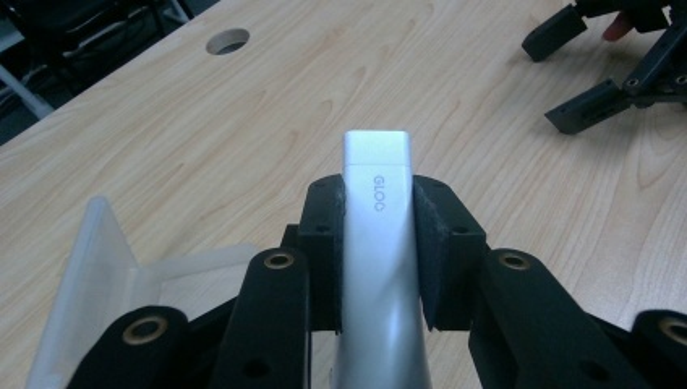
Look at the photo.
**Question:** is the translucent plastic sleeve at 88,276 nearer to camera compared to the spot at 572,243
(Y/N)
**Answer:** Y

